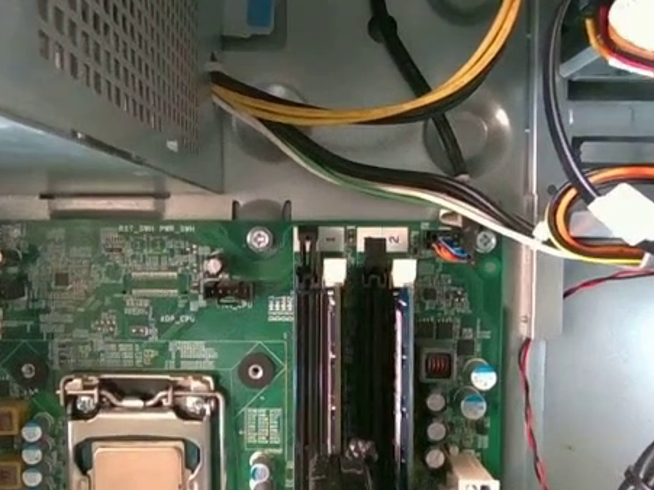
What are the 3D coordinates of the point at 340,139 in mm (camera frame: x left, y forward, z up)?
(-4, 189, 34)

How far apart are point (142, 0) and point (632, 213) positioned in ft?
0.336

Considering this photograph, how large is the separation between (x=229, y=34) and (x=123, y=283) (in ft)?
0.296

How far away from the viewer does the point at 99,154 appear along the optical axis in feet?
0.283

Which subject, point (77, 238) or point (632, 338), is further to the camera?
point (632, 338)

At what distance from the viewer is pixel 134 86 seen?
96 millimetres

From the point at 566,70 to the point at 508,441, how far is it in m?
0.123

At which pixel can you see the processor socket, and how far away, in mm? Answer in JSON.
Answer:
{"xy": [139, 479], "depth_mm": 180}

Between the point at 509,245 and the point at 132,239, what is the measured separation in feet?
0.407

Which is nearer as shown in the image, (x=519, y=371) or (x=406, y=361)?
(x=406, y=361)

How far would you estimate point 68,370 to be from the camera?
0.183 meters

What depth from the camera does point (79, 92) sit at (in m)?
0.072

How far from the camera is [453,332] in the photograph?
0.187m

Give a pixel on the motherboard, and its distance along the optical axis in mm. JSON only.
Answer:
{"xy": [131, 319], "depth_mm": 184}

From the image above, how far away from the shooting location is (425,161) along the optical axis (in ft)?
0.639

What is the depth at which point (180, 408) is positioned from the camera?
182 mm

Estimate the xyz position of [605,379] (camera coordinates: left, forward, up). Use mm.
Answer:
(-98, 206, -48)

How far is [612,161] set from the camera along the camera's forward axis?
0.630ft

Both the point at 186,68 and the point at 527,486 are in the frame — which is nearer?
the point at 186,68
